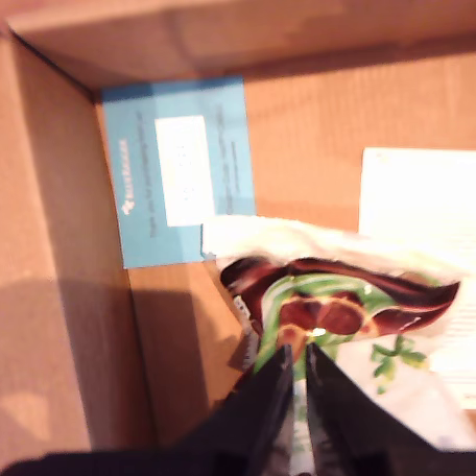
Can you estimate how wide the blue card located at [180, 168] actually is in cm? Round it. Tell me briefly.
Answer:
Close to 6 cm.
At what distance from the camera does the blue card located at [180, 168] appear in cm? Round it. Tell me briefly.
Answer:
22 cm from the camera.
